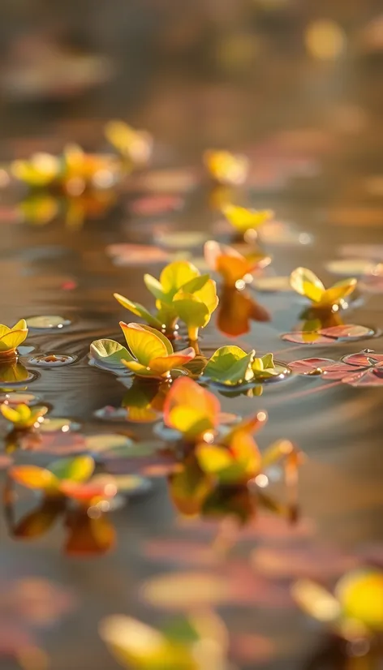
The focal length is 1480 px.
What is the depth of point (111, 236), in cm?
59.9
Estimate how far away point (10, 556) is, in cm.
34.5
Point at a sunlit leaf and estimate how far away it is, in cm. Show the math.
Position in the image: (191, 409)
Opposite edges: (173, 383), (206, 431)
Size in pixels = sqrt((206 - 173)^2 + (431 - 383)^2) = 58 px
Physical size: about 1.5 cm
Distance = focal length * physical size / size in pixels = 1480 * 1.5 / 58 = 38.3 cm
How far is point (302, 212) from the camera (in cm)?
63.1
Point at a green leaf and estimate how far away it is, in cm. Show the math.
Position in the image: (230, 366)
Opposite edges: (204, 369), (251, 362)
Size in pixels = sqrt((251 - 204)^2 + (369 - 362)^2) = 48 px
Physical size: about 1.4 cm
Distance = focal length * physical size / size in pixels = 1480 * 1.4 / 48 = 43.2 cm
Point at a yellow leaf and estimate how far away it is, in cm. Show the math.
Position in the image: (246, 217)
Opposite edges: (223, 213), (271, 218)
Size in pixels = sqrt((271 - 223)^2 + (218 - 213)^2) = 48 px
Physical size: about 1.9 cm
Distance = focal length * physical size / size in pixels = 1480 * 1.9 / 48 = 58.6 cm
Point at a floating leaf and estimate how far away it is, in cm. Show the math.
Position in the image: (152, 351)
Opposite edges: (120, 325), (181, 365)
Size in pixels = sqrt((181 - 120)^2 + (365 - 325)^2) = 73 px
Physical size: about 2.1 cm
Distance = focal length * physical size / size in pixels = 1480 * 2.1 / 73 = 42.6 cm
